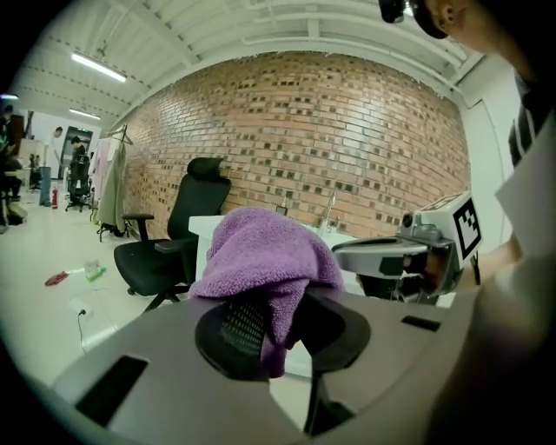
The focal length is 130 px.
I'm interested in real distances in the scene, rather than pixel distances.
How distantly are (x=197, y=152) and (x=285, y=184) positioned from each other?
878 millimetres

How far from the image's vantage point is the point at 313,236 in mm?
88

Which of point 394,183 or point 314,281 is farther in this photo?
point 394,183

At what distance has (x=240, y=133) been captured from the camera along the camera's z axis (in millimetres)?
898

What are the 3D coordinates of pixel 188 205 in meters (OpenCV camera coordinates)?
(-0.668, -0.108, 0.864)

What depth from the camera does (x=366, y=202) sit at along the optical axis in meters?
0.745

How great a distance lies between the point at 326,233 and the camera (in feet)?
2.458

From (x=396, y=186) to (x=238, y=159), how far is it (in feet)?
3.719

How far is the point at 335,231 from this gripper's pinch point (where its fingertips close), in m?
0.757

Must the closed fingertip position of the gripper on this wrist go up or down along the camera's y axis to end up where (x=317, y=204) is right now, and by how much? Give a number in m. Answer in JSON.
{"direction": "up", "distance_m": 0.152}

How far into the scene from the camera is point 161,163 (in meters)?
1.145

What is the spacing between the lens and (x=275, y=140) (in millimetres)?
841

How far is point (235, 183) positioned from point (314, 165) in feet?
1.887

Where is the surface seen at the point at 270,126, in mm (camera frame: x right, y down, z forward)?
(-60, -685, 841)

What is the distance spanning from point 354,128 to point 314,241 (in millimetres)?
1025

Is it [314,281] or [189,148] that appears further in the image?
[189,148]

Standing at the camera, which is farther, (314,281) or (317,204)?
(317,204)

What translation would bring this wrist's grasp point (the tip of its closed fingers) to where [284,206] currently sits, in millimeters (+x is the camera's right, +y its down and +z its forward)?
(27, -137, 691)

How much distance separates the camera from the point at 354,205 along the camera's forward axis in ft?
2.506

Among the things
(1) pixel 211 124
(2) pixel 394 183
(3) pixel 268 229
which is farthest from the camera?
(1) pixel 211 124

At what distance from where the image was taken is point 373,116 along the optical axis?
67.5 centimetres

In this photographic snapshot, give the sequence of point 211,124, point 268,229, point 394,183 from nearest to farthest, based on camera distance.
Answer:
point 268,229 → point 394,183 → point 211,124

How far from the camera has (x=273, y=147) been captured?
84.9 centimetres

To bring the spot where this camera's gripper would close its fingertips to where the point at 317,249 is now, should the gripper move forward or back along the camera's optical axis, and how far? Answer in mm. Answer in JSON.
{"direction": "back", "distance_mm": 25}

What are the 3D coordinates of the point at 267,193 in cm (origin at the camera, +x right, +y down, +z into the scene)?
(-8.0, -18.3, 88.4)

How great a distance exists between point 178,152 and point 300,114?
1213 millimetres

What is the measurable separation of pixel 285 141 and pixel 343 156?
0.405m
